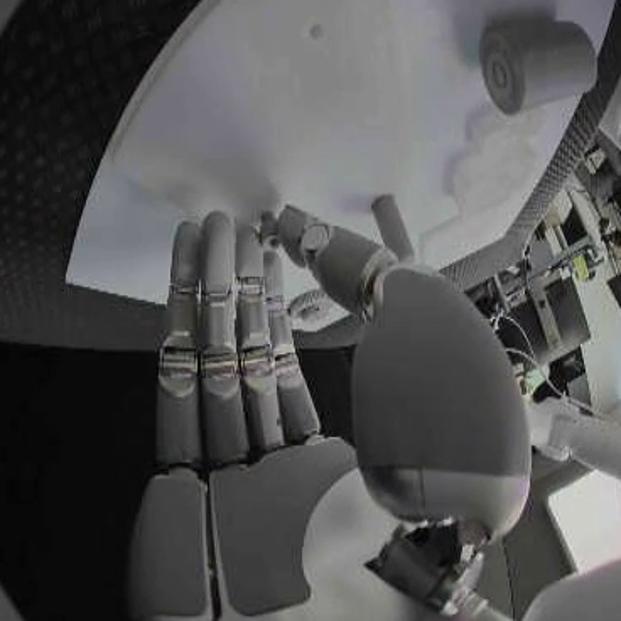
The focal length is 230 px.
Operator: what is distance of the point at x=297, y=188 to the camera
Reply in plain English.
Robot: About 11.6 cm.
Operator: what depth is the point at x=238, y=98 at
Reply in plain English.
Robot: The depth is 6.8 cm.
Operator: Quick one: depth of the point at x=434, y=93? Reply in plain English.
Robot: That's 8.2 cm.
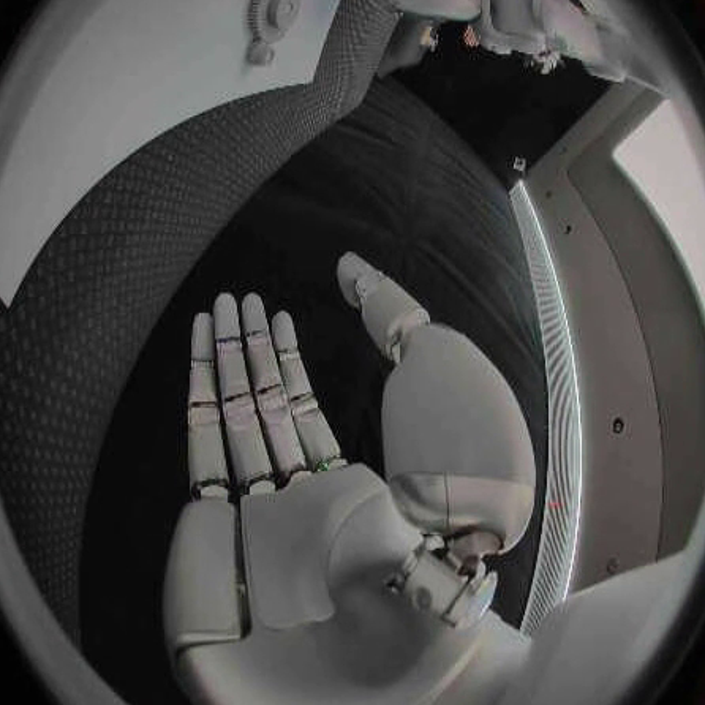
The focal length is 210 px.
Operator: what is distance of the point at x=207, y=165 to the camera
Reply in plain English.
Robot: About 14.3 cm.
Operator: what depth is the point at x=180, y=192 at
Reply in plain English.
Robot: The depth is 12.9 cm.
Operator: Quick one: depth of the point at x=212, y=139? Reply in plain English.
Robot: That's 12.9 cm.
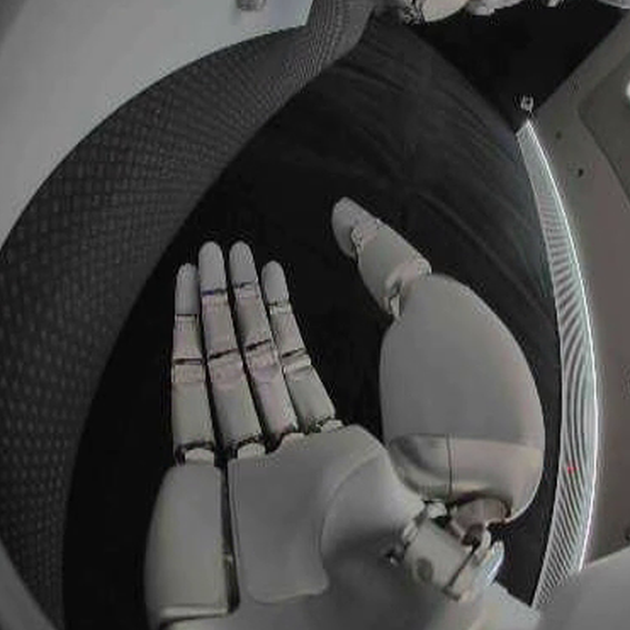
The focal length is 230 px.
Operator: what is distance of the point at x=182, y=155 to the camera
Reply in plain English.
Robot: About 17.6 cm.
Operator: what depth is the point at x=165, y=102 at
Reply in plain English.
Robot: The depth is 12.2 cm.
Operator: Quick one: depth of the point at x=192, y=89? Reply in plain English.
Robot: That's 13.8 cm.
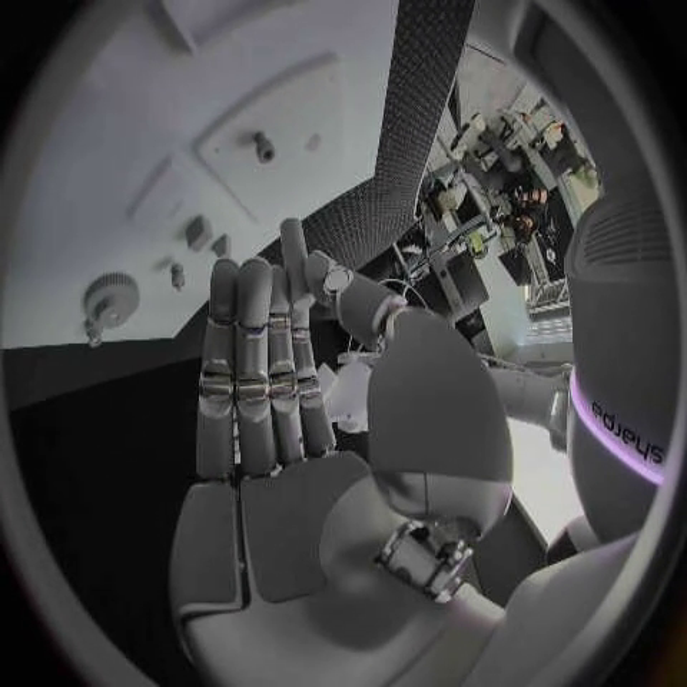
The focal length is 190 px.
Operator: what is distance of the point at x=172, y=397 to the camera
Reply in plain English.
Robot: About 33.6 cm.
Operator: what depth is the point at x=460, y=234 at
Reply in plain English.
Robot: The depth is 106.8 cm.
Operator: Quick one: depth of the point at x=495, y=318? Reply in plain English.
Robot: That's 296.5 cm.
